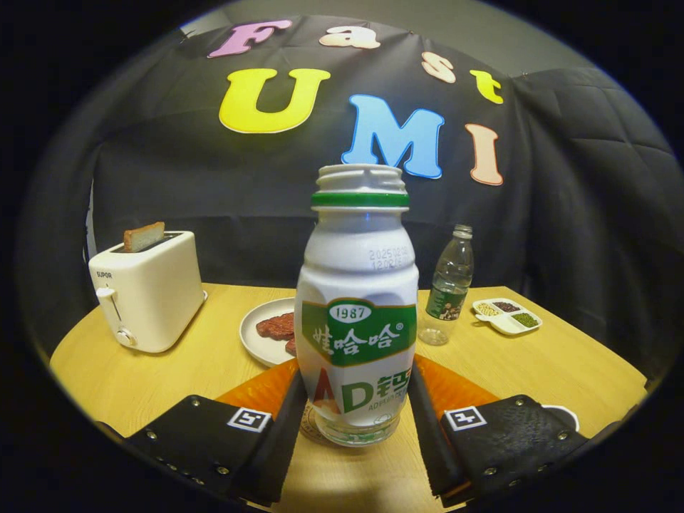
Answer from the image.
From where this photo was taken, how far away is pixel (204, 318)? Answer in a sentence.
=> The camera is 347 millimetres from pixel (204, 318).
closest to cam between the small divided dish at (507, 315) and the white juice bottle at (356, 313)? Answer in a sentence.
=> The white juice bottle is closest.
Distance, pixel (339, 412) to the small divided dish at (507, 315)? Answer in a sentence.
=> It's about 479 millimetres.
